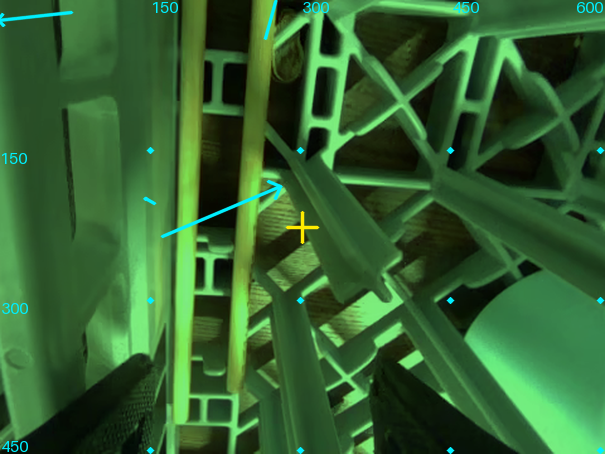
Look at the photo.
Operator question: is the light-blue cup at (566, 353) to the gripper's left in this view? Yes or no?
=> no
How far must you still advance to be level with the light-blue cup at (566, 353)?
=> Close to 2.4cm.
